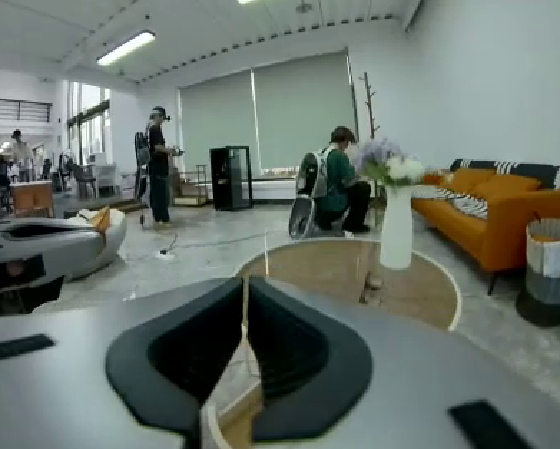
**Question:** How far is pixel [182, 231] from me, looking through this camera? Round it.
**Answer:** 2.5 m

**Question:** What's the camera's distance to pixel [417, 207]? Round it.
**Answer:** 2.0 m

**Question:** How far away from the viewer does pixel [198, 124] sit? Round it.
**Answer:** 3.8 m

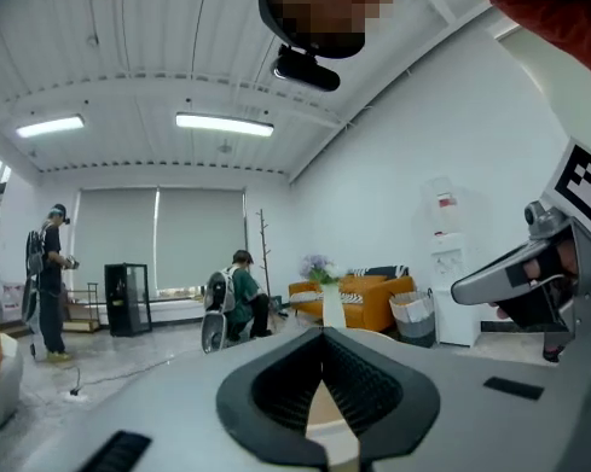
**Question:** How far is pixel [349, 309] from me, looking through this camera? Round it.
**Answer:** 1.6 m

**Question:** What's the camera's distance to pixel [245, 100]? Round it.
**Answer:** 1.8 m

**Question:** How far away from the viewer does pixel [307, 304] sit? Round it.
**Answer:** 2.2 m

